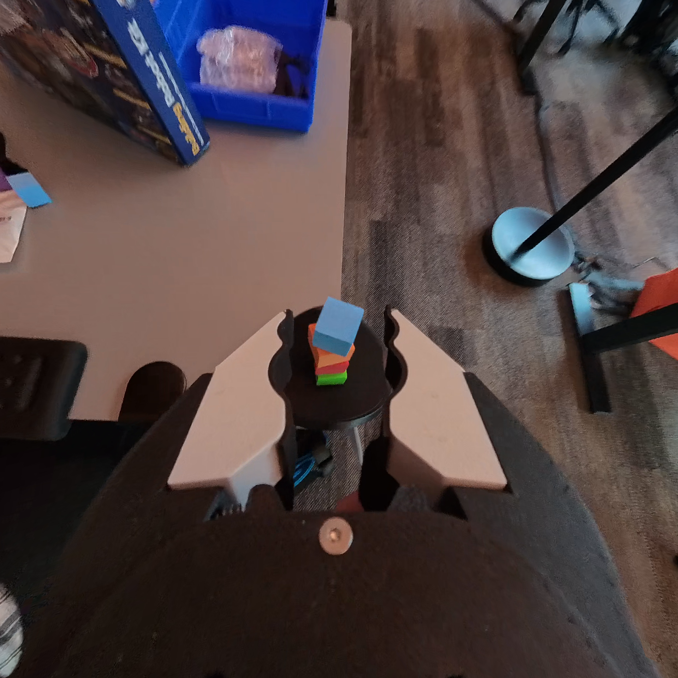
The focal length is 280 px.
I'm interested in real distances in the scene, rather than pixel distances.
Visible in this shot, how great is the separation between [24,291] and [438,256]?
50.77 inches

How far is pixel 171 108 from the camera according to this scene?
0.342 meters

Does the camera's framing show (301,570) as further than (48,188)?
No

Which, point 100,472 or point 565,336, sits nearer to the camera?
point 100,472

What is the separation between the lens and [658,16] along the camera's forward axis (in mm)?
1779

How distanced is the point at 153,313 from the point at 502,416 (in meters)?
0.380

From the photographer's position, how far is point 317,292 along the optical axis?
14.69 inches

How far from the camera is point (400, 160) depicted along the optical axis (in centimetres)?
143.4

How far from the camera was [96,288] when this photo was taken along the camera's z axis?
0.343 m

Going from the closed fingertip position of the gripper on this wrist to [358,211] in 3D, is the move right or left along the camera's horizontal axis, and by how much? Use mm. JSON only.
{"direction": "right", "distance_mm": 88}

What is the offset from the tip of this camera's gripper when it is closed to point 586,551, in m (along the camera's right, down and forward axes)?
(0.044, 0.053, -0.101)

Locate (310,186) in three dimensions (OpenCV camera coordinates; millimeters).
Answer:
(-42, -227, 424)

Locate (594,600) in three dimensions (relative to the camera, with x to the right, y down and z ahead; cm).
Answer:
(4.1, 4.2, 4.6)

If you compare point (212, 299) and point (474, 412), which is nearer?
point (474, 412)

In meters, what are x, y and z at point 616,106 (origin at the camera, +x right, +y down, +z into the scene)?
(1.688, -1.419, 1.733)

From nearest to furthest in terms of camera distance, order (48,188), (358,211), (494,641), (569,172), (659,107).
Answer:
(494,641)
(48,188)
(358,211)
(569,172)
(659,107)

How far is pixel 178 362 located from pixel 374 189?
1.321m

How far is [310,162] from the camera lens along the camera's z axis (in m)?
0.438

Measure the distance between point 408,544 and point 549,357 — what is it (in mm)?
1422

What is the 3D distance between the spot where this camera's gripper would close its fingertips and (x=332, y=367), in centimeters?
8.2

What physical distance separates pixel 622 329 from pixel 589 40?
2.257 metres

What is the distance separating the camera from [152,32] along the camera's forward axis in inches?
11.30

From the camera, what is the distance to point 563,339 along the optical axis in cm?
121.0

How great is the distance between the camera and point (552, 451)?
3.477 ft

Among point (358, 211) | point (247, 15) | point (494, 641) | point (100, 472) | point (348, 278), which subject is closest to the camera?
point (494, 641)

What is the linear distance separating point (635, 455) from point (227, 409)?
1.591m

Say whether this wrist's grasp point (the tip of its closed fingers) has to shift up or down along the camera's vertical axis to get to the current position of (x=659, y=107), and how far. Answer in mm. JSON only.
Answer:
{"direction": "up", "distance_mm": 1427}
